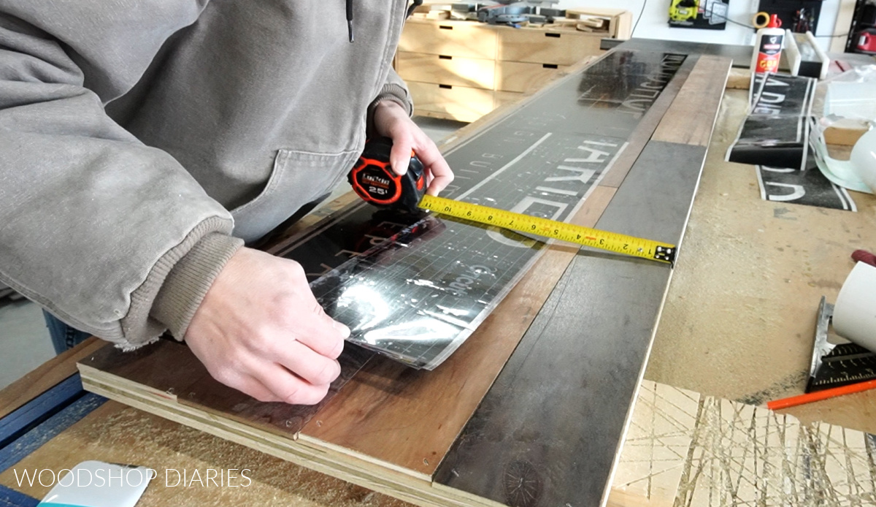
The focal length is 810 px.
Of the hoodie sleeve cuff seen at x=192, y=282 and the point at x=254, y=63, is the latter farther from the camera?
yes
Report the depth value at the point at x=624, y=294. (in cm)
89.4
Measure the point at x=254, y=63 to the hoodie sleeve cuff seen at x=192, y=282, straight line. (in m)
0.276
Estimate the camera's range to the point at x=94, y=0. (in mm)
641
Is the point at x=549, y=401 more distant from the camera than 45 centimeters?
yes
